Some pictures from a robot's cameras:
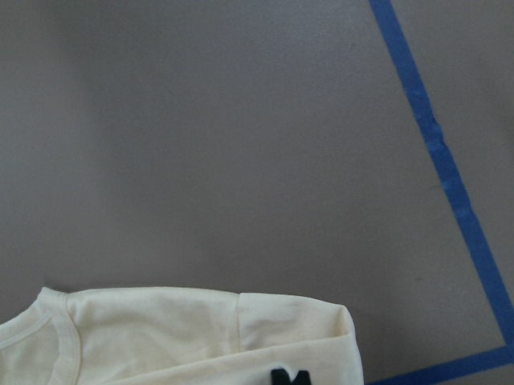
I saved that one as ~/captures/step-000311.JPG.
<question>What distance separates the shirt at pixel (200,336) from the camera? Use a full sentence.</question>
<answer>The z-distance from the camera to the shirt at pixel (200,336) is 0.225 m.</answer>
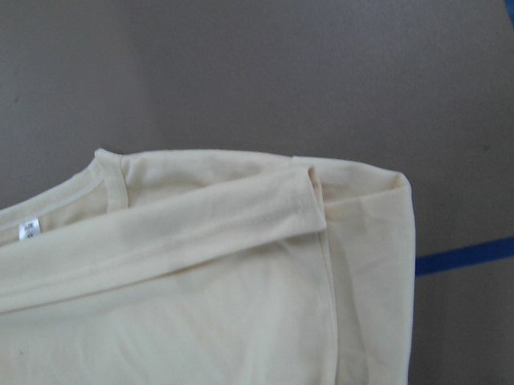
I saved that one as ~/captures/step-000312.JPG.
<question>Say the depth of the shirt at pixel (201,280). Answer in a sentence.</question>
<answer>The distance between the camera and the shirt at pixel (201,280) comes out to 0.230 m.</answer>
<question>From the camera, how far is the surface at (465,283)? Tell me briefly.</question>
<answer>The depth of the surface at (465,283) is 0.194 m.</answer>
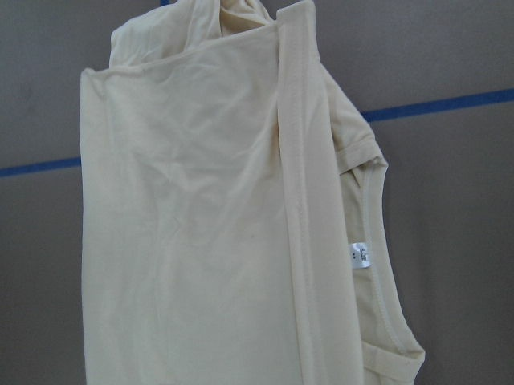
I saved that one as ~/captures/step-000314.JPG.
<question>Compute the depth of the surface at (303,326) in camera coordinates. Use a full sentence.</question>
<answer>The distance between the lens and the surface at (303,326) is 0.292 m.</answer>
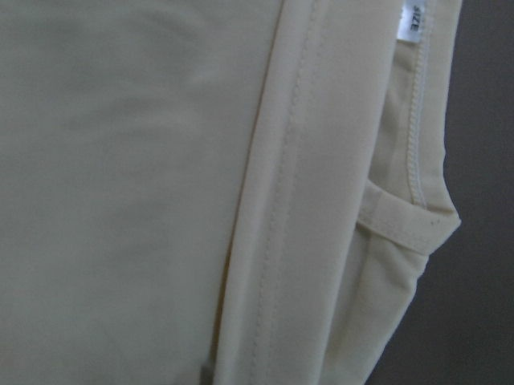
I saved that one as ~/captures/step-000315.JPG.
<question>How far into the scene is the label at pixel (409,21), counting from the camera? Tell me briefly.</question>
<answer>The depth of the label at pixel (409,21) is 0.157 m.</answer>
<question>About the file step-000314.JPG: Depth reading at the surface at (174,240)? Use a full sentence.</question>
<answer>Relative to the camera, the surface at (174,240) sits at a depth of 0.335 m.</answer>
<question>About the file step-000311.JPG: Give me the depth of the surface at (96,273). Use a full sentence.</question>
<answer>Along the camera's viewing axis, the surface at (96,273) is 0.242 m out.</answer>
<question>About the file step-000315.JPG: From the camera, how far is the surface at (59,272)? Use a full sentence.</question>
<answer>The estimated depth of the surface at (59,272) from the camera is 0.132 m.</answer>
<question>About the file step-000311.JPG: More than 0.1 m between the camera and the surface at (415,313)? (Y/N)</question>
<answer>Y.</answer>
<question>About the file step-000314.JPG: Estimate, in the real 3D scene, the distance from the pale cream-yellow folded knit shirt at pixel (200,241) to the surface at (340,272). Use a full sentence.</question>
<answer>The direct distance between the pale cream-yellow folded knit shirt at pixel (200,241) and the surface at (340,272) works out to 0.124 m.</answer>
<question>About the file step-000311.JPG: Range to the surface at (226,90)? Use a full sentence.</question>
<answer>The surface at (226,90) appears at a camera distance of 0.222 m.</answer>
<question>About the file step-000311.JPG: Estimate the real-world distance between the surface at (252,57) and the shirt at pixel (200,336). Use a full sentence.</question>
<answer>The straight-line distance between the surface at (252,57) and the shirt at pixel (200,336) is 0.170 m.</answer>
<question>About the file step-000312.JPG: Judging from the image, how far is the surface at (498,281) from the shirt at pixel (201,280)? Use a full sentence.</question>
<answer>Going straight from the surface at (498,281) to the shirt at pixel (201,280) covers 0.164 m.</answer>
